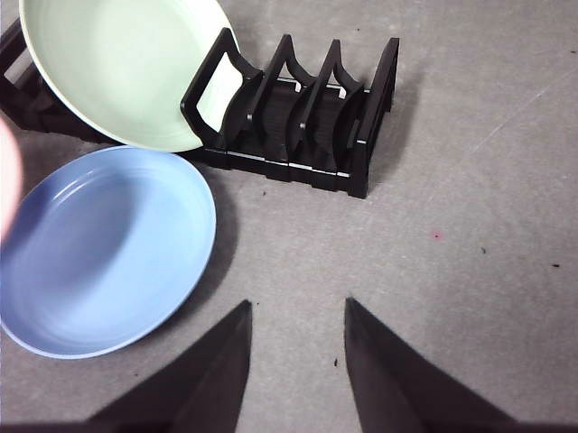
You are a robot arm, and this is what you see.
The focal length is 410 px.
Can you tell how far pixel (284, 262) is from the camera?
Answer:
Roughly 34.7 centimeters from the viewpoint.
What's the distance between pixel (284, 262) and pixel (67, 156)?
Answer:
Approximately 26.9 centimeters.
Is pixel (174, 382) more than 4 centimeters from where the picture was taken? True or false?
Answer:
true
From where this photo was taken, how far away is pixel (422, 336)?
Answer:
Roughly 30.4 centimeters from the viewpoint.
